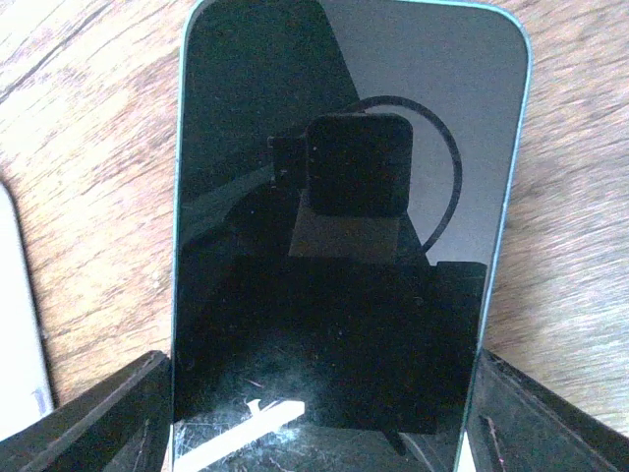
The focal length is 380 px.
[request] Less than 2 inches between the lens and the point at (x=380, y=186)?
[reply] No
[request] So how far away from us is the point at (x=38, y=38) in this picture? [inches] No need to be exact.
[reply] I'd say 5 inches.
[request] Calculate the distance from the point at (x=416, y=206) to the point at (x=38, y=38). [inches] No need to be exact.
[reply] Estimated: 5 inches.
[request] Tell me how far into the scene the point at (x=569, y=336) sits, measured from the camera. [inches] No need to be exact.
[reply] It's 4 inches away.
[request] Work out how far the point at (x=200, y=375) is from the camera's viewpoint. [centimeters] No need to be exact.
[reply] Somewhere near 9 centimeters.
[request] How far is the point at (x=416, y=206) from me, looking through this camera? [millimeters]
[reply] Maybe 81 millimeters.
